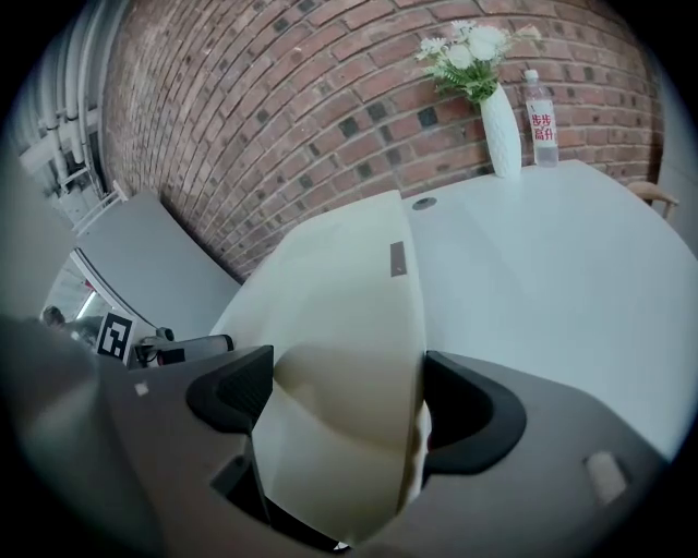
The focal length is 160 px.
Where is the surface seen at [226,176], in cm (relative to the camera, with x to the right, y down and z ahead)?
(-46.1, -37.5, 48.3)

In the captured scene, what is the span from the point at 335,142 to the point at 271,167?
0.743 ft

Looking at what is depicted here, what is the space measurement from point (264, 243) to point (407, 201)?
2.082 feet

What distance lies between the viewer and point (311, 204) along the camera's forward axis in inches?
20.41

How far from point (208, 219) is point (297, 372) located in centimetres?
97.0

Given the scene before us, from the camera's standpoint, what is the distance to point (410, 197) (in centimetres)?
40.9

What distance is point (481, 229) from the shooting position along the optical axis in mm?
229

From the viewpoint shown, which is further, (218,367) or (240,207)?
(240,207)

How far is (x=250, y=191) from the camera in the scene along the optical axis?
0.520 meters

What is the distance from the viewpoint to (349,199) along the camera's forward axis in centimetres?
47.7

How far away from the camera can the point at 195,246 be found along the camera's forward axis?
74.2 cm

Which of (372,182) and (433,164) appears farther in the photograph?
(372,182)

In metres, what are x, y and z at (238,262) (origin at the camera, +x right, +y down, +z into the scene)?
(-0.674, -0.078, 0.900)

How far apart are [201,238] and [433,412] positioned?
4.138ft

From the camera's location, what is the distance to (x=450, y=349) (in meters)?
0.157

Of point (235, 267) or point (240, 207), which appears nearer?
point (240, 207)

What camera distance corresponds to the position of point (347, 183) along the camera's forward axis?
0.441 metres
